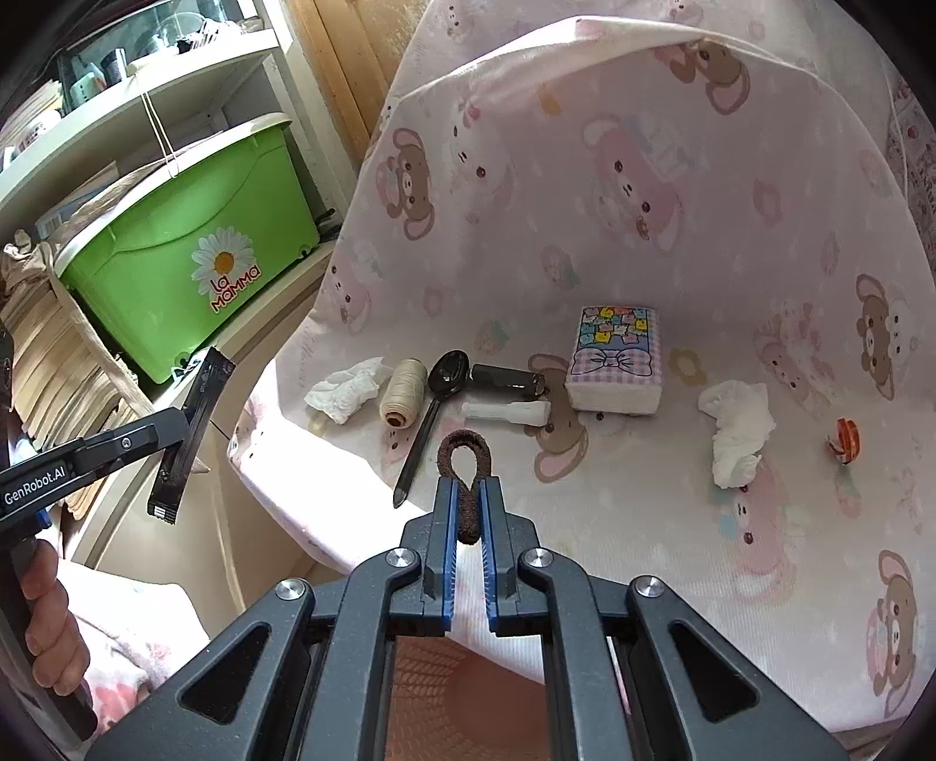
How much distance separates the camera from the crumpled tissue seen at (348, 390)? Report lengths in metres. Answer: 0.264 m.
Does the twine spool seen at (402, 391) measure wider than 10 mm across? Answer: Yep.
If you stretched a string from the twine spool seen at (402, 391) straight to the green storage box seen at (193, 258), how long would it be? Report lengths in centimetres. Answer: 43.2 cm.
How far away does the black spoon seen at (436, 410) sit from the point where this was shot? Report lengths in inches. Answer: 9.2 in.
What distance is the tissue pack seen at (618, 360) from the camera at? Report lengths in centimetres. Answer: 18.3 cm.
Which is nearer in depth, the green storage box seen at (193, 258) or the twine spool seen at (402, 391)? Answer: The twine spool.
